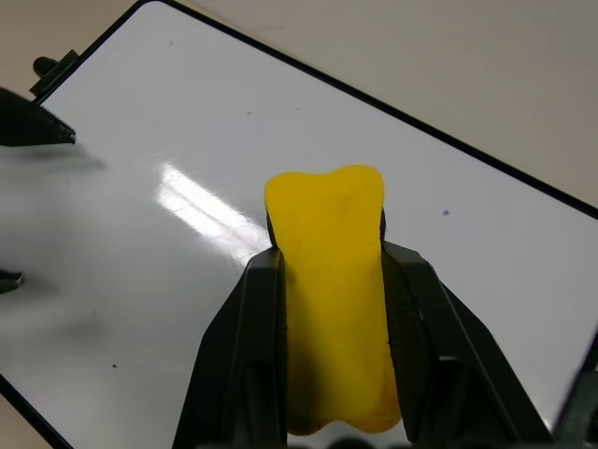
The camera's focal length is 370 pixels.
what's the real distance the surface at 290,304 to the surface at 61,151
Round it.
6 in.
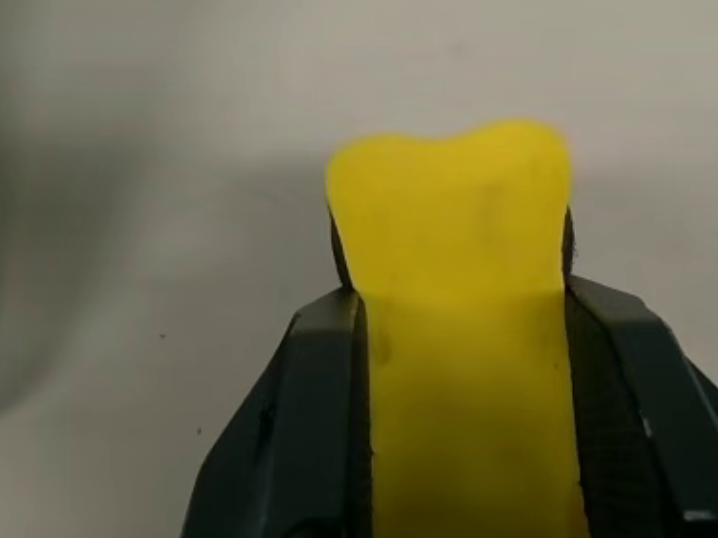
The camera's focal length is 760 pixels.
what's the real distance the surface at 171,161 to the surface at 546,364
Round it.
3 in.
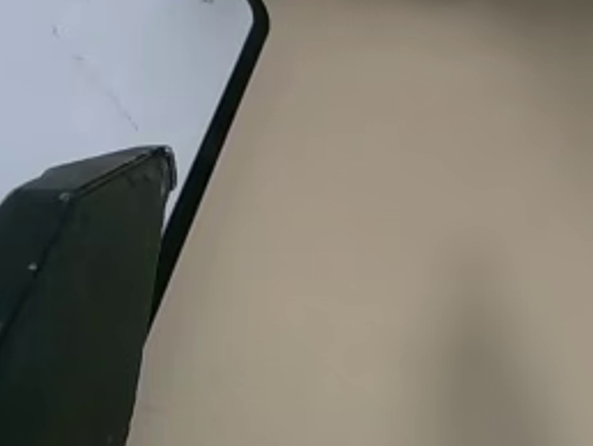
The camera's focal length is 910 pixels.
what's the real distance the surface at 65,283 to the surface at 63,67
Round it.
5 in.
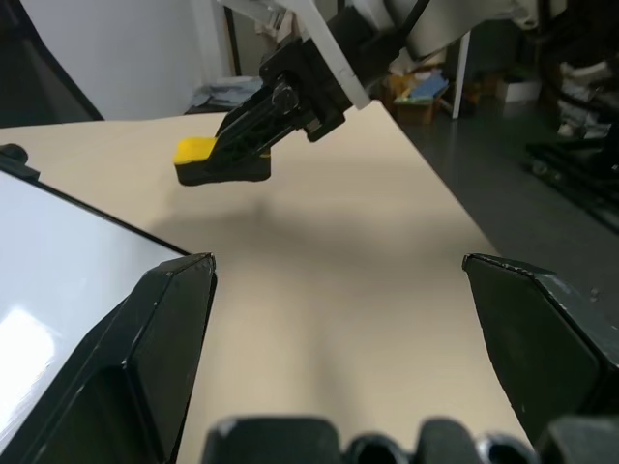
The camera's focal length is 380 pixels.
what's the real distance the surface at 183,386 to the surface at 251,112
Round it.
7 in.
